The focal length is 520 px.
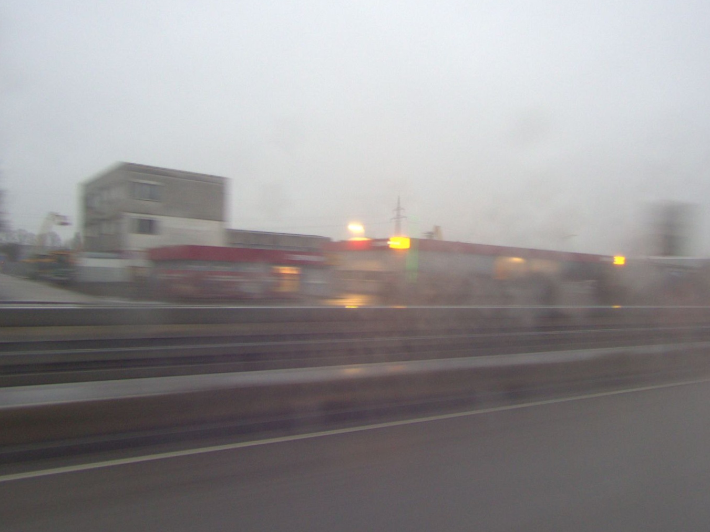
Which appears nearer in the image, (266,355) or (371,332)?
(266,355)

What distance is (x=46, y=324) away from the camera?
5.22m

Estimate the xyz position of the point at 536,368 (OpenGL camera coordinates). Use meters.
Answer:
(3.15, -1.72, -8.93)

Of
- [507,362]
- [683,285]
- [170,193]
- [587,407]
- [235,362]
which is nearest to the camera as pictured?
[235,362]

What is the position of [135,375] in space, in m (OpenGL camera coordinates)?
(-2.31, -1.11, -5.41)

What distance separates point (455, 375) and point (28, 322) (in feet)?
19.4

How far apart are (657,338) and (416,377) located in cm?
644

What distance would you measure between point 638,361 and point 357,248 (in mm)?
44021

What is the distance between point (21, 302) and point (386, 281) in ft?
65.5

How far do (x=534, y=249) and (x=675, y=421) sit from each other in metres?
54.6

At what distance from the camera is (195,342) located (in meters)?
6.13

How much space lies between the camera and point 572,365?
9308 millimetres

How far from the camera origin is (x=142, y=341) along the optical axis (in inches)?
238

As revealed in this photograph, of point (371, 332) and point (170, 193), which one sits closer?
point (371, 332)

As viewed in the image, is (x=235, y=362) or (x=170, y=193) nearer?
(x=235, y=362)

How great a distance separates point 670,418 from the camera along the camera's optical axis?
5785mm

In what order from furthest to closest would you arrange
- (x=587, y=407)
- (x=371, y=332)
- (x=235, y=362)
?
(x=371, y=332) → (x=587, y=407) → (x=235, y=362)

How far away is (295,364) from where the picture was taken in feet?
20.6

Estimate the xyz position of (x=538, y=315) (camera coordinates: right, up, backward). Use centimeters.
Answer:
(325, -85, -913)

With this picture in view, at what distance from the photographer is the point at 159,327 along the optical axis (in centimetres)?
587

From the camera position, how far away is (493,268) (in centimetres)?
2862

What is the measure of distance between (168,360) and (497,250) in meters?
51.6

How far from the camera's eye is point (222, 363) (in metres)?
5.88
